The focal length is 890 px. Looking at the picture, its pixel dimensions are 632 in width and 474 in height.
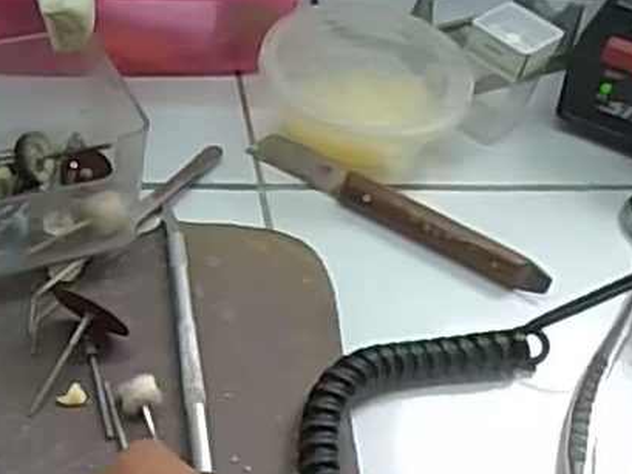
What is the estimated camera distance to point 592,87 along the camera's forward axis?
48.4 cm

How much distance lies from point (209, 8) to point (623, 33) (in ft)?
0.674

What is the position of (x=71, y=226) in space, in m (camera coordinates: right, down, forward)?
(-0.102, -0.004, 0.361)

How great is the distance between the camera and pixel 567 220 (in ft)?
1.491

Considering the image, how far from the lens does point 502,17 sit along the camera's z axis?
0.468 m

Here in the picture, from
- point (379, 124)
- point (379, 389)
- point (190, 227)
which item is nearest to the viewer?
point (379, 389)

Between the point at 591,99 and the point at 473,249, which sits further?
the point at 591,99

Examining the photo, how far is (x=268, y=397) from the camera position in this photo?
35.0cm

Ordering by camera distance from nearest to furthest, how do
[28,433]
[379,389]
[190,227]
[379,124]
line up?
[28,433], [379,389], [190,227], [379,124]

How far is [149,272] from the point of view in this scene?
0.380 metres

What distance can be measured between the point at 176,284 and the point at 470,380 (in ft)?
0.415

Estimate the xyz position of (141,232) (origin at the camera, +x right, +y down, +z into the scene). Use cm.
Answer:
(-7.8, -0.2, 39.2)

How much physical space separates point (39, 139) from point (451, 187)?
0.204 m

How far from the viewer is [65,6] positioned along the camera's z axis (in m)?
0.341

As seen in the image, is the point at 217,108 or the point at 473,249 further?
the point at 217,108

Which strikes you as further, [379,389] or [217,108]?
[217,108]

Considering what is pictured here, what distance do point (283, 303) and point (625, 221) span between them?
0.183m

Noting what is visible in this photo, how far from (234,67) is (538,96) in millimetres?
165

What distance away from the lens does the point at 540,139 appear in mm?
498

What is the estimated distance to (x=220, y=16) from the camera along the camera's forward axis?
0.461 meters

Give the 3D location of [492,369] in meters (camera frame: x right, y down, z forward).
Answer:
(0.071, 0.054, 0.378)

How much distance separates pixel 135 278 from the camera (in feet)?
1.236

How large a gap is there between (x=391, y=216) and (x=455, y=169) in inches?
2.48
